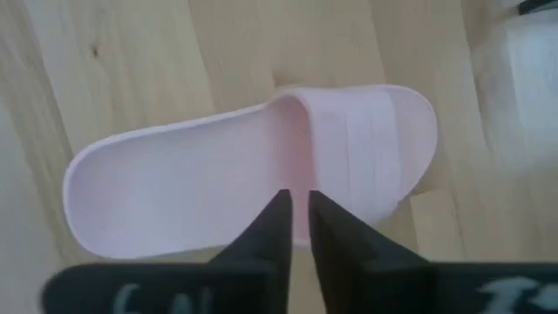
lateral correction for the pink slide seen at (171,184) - Left
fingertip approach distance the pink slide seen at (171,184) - 4.9 centimeters
